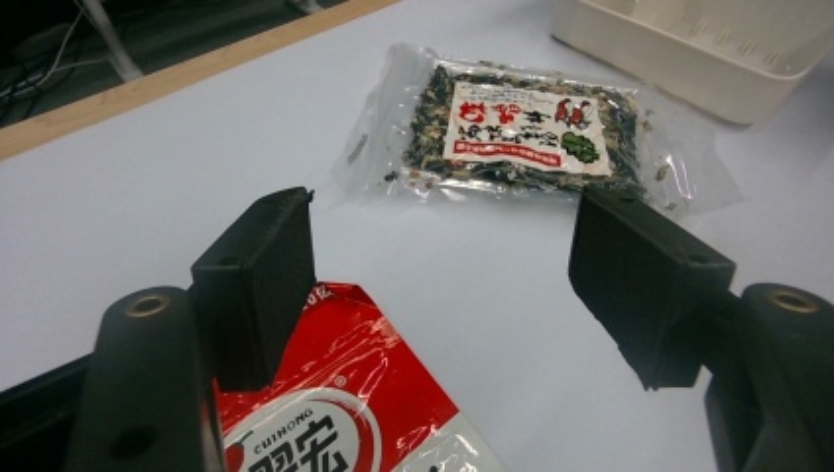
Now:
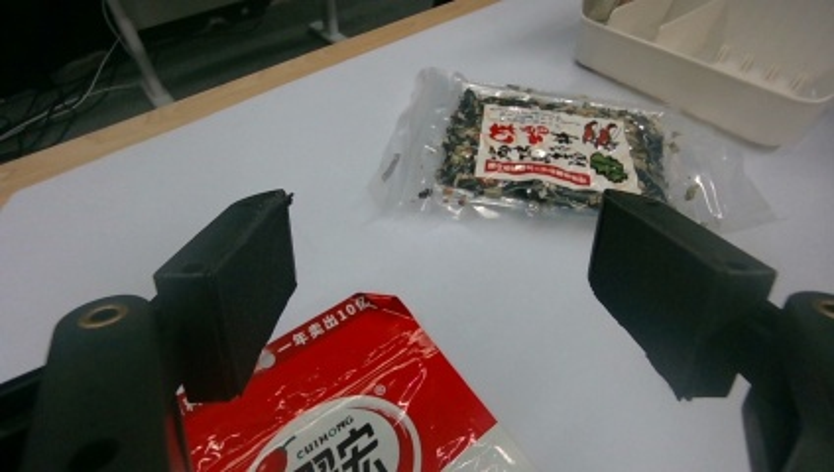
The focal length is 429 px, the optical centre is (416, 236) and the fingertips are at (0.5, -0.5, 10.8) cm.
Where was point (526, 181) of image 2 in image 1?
[495, 163]
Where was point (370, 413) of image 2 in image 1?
[330, 406]
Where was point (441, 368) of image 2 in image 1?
[403, 358]
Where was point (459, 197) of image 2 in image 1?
[426, 180]
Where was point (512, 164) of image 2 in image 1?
[481, 144]
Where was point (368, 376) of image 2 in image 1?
[329, 367]
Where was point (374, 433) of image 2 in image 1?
[334, 425]
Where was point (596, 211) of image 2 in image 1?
[571, 201]
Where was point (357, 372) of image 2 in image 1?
[316, 364]
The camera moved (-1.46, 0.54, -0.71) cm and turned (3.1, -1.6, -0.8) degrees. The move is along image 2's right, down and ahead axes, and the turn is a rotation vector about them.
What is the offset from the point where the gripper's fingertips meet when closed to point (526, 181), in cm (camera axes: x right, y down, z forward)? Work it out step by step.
Match in image 1: (495, 163)
Lens distortion: small
With the camera's turn undone = (495, 163) rotated by (-3.1, 1.6, 0.8) degrees = (508, 188)
Parallax in x = 508 − 526 = -18 px
Pixels from centre = 508 − 416 = 92 px
Depth = (focal length × move right − pixels from centre × move ahead) ÷ parallax = (429 × (-1.46) − 92 × (-0.71)) ÷ (-18) = (-626.34 − (-65.32)) ÷ (-18) = -561.02 ÷ (-18) = 31.2 cm
Right of the camera = (x − centre x) × depth ÷ focal length = (526 − 416) × 31.2 ÷ 429 = 8.0 cm
Down from the camera = (y − centre y) × depth ÷ focal length = (181 − 236) × 31.2 ÷ 429 = -4.0 cm
Offset = (right, down, depth) − fingertips = (8.0, -4.0, 31.2) − (0.5, -0.5, 10.8) = (7.5, -3.5, 20.4) cm
Between the fingers? no
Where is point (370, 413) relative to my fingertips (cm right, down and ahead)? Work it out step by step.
Match in image 1: (330, 406)
Lens distortion: small
With the camera's turn undone = (330, 406) rotated by (-3.1, 1.6, 0.8) degrees = (338, 431)
Parallax in x = 338 − 370 = -32 px
Pixels from centre = 338 − 416 = -78 px
Depth = (focal length × move right − pixels from centre × move ahead) ÷ parallax = (429 × (-1.46) − (-78) × (-0.71)) ÷ (-32) = (-626.34 − 55.38) ÷ (-32) = -681.72 ÷ (-32) = 21.3 cm
Right of the camera = (x − centre x) × depth ÷ focal length = (370 − 416) × 21.3 ÷ 429 = -2.3 cm
Down from the camera = (y − centre y) × depth ÷ focal length = (413 − 236) × 21.3 ÷ 429 = 8.8 cm
Offset = (right, down, depth) − fingertips = (-2.3, 8.8, 21.3) − (0.5, -0.5, 10.8) = (-2.8, 9.3, 10.5) cm
Between the fingers? no
